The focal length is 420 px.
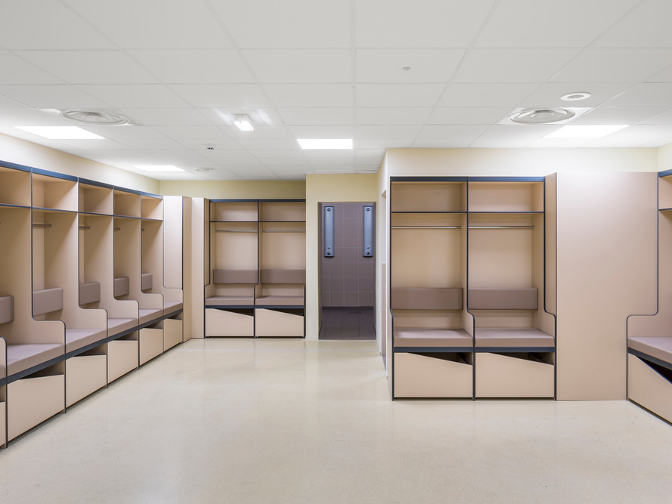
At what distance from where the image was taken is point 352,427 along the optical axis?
365 cm

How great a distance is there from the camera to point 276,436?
3487 mm

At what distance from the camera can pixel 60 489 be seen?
2780 mm

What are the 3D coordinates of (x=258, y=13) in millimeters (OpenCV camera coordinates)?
(-367, -1144, 2049)

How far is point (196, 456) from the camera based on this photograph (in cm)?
318

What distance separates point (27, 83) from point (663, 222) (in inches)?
221

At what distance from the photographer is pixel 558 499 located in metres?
2.56

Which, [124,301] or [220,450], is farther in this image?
[124,301]

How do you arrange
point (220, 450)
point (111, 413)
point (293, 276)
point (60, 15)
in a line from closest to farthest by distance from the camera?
point (60, 15) < point (220, 450) < point (111, 413) < point (293, 276)

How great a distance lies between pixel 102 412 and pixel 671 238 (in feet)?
19.1

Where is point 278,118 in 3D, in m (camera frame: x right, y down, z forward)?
(-0.50, -1.18, 3.77)

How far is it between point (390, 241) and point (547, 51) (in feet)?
8.61

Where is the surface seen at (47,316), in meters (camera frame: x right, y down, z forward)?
(-3.20, 0.71, 4.84)

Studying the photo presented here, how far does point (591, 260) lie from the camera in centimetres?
425

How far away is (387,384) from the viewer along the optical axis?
4.78 metres

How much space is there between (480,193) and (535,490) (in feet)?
10.3

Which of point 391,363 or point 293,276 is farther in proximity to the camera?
point 293,276

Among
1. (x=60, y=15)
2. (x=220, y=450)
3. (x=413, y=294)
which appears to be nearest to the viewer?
(x=60, y=15)

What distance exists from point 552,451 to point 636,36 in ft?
9.32

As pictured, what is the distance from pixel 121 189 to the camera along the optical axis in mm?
5565

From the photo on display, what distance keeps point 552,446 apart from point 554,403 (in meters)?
1.04

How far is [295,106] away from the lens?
3.43 metres
